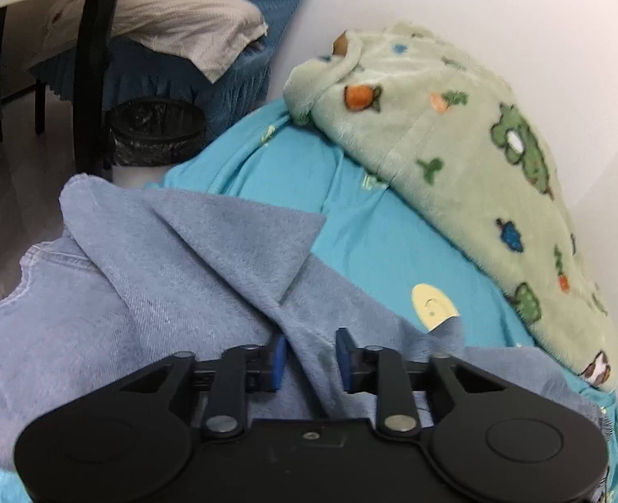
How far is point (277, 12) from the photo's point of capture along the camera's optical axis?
68.0 cm

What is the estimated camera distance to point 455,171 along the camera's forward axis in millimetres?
371

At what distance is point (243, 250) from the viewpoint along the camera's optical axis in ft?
0.57

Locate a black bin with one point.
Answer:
(154, 131)

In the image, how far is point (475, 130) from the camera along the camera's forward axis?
1.266ft

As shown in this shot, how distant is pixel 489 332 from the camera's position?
0.976 ft

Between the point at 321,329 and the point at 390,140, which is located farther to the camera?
the point at 390,140

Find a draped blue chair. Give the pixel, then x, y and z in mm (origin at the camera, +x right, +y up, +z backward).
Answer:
[158, 75], at (-338, 400, -540)

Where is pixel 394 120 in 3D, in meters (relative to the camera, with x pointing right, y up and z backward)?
(0.117, 0.181, -0.380)

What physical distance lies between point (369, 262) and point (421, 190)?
15.1 centimetres

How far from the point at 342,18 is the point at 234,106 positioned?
467 mm

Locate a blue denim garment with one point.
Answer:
(174, 277)

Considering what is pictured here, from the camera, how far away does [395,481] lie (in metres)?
0.04

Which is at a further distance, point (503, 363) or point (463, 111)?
point (463, 111)

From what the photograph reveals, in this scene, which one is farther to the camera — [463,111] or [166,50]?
[166,50]

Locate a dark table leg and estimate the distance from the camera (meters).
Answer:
(93,78), 0.343 meters

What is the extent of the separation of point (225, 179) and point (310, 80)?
19.8 cm

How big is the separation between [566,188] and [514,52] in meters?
0.55

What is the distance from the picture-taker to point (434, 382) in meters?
0.08

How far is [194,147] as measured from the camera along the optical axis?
556 mm

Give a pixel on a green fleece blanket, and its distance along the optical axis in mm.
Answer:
[459, 147], 377 mm

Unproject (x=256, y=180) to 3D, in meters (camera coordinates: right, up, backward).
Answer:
(-0.054, 0.073, -0.304)

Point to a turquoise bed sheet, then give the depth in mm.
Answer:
(370,212), 341 mm
